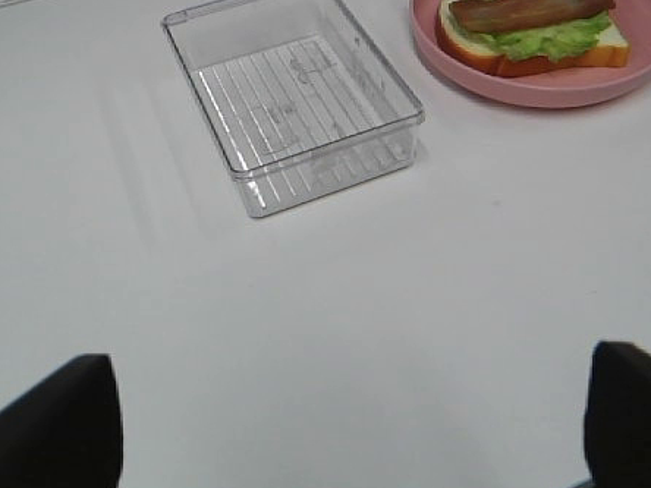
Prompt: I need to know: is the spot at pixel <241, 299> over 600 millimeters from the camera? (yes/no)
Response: No.

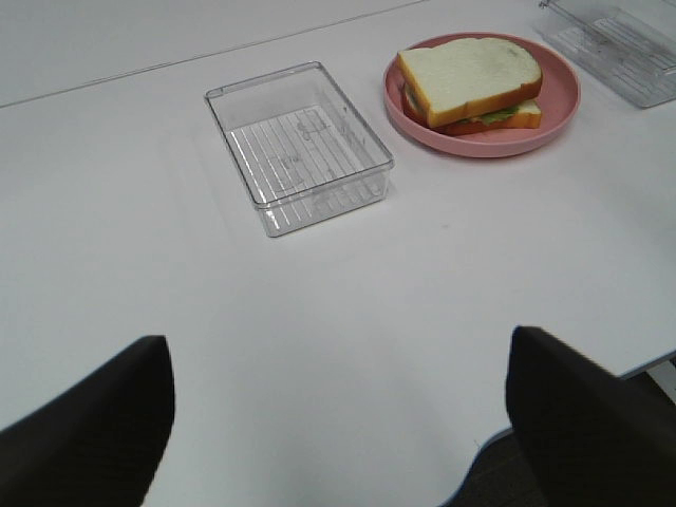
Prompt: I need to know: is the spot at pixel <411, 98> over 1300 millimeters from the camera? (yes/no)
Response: No.

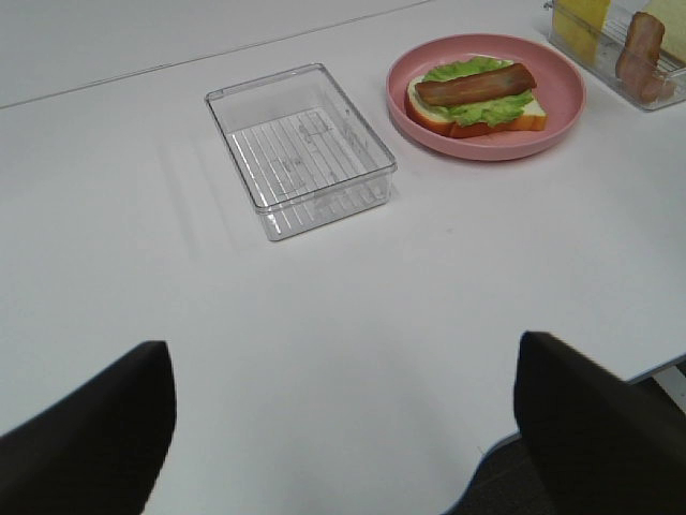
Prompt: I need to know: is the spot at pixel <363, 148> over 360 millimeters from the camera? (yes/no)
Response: Yes.

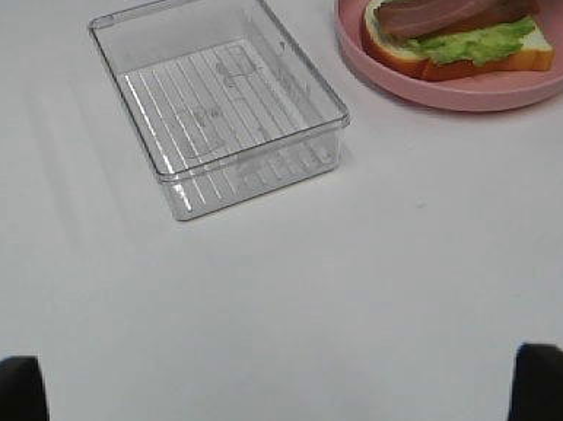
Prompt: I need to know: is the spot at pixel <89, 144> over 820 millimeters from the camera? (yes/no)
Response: No.

